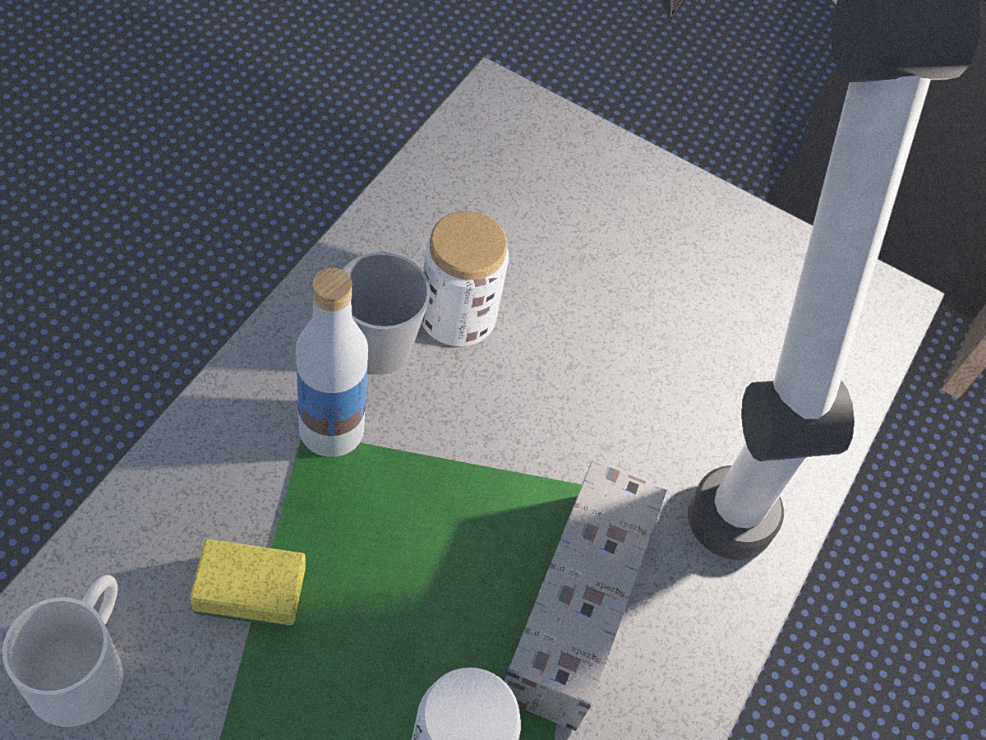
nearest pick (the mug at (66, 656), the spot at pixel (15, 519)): mug at (66, 656)
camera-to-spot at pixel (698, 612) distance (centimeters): 109.4
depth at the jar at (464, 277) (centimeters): 111.6
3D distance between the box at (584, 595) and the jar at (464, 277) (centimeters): 30.6
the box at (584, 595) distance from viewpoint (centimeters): 100.9
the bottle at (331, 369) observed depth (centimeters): 100.9
